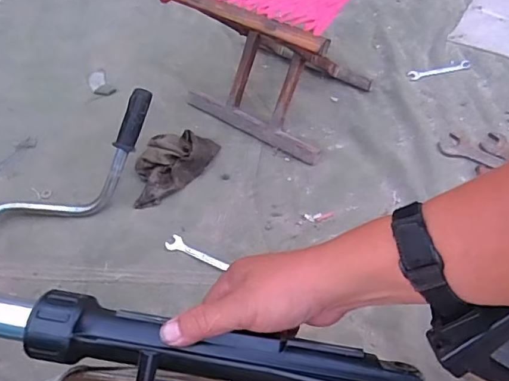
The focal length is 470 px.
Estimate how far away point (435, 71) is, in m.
1.069
